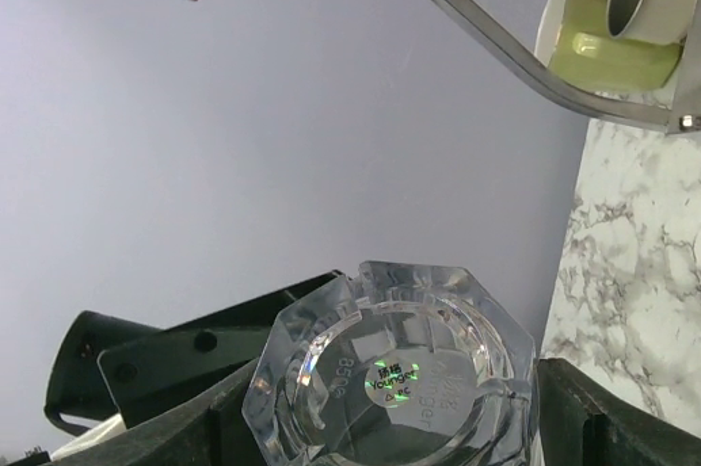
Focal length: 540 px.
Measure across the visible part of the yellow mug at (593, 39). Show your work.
Physical size ≈ 12.6 cm
Endpoints: (545, 9), (663, 84)
Size in pixels = sqrt((663 - 545)^2 + (84 - 9)^2) = 140 px
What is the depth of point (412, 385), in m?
0.129
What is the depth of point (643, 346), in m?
0.451
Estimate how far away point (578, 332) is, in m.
0.604
